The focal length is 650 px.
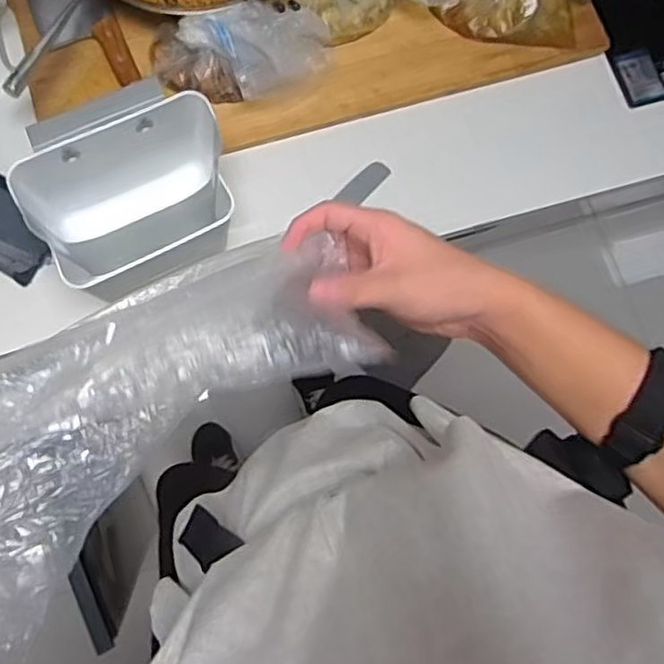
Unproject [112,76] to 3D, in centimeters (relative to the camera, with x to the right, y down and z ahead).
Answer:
(-26.8, -31.3, 72.2)

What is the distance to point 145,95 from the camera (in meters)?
0.55

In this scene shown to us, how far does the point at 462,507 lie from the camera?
1.076 ft

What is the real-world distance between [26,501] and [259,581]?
5.69 inches

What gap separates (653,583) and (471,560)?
71 millimetres

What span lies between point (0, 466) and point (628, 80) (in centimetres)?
84.8

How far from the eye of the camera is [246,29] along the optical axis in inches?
26.57

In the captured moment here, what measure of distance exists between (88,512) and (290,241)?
0.720 feet

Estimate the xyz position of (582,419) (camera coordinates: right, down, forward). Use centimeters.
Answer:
(15.3, 4.9, 48.2)

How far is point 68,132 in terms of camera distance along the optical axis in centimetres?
53.7

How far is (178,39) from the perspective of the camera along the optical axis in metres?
0.67

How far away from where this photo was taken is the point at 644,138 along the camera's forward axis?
1.17m

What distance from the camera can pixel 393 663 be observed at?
315 millimetres

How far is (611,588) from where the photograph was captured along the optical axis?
0.32 metres

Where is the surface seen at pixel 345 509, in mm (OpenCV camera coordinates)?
(2, 96, 404)

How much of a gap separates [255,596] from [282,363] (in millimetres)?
122

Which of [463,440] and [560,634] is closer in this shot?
[560,634]

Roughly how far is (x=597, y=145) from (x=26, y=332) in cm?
100.8

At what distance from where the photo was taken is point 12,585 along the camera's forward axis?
0.40m
